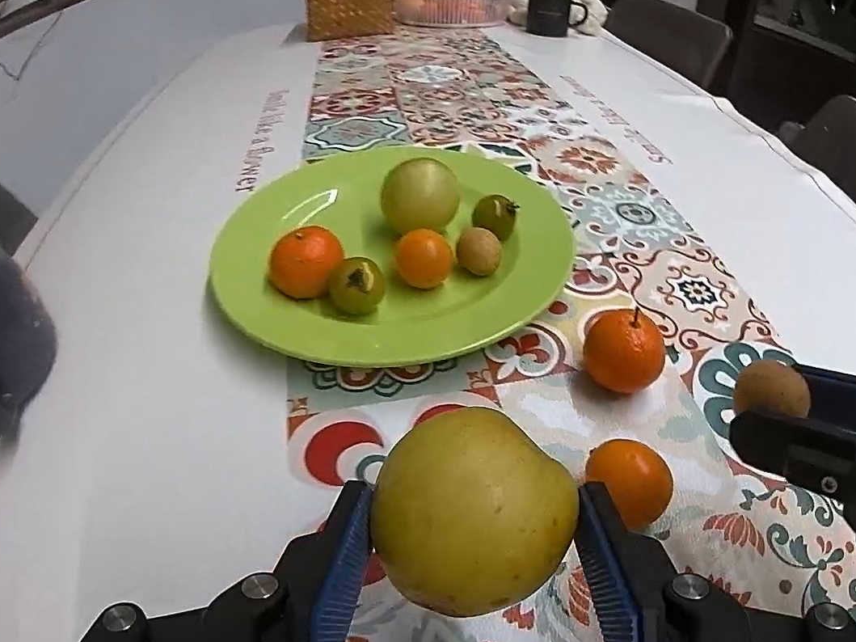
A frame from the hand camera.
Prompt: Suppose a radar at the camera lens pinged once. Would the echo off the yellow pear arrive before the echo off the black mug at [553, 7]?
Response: yes

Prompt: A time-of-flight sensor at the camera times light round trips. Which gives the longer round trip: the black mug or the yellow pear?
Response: the black mug

